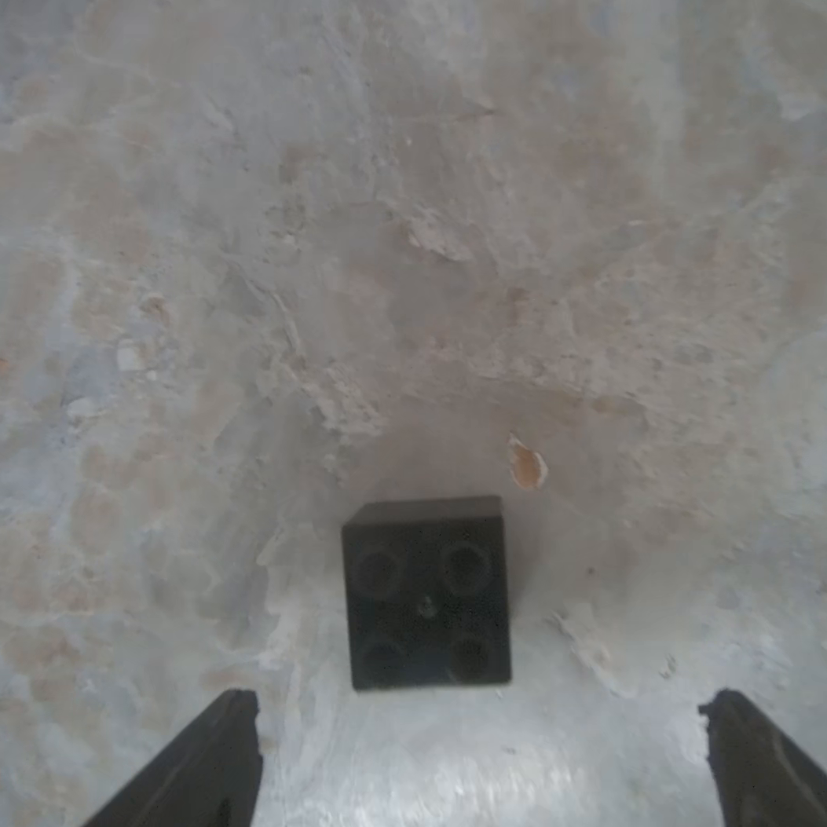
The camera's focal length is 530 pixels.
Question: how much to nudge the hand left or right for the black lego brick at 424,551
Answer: Should be 1 centimetre left.

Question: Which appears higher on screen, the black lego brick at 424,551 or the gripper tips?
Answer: In the camera image, the black lego brick at 424,551 appears higher than the gripper tips.

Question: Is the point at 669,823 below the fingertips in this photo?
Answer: Yes.

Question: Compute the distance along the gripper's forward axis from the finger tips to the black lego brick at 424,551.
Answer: About 2 centimetres along the axis.

